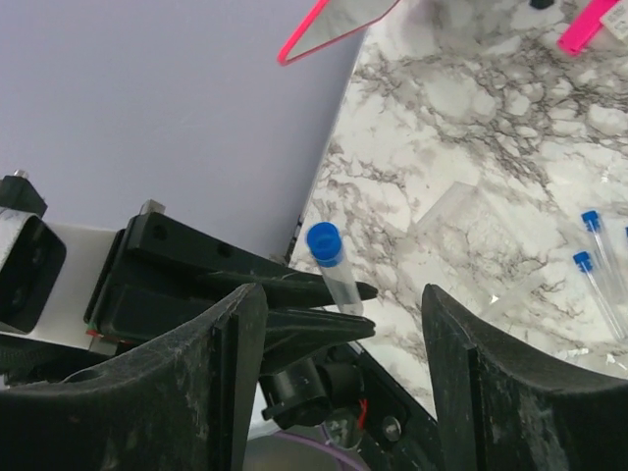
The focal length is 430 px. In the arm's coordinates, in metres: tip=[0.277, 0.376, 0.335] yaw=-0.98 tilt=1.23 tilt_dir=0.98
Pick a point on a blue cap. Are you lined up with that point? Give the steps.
Blue cap: pixel (322, 235)
Spot straight below the gripper: (626, 304)
Gap right in the picture ≈ -0.009 m
Gap up in the picture ≈ 0.021 m
Picture right, in the arm's axes = (cos(yaw), sin(yaw)) = (cos(-0.98), sin(-0.98)) = (0.557, -0.830)
Picture up, in the arm's axes = (-sin(yaw), cos(yaw)) = (0.830, 0.557)
Move = gap right · picture right + gap up · picture up = -0.009 · (0.557, -0.830) + 0.021 · (0.830, 0.557) = (0.012, 0.019) m
Goal = tip + move = (0.277, 0.376) + (0.012, 0.019) = (0.289, 0.395) m
Length of the move = √(0.012² + 0.019²) = 0.022 m
Lined up (within 0.02 m)? 0.022 ≥ 0.02, so no
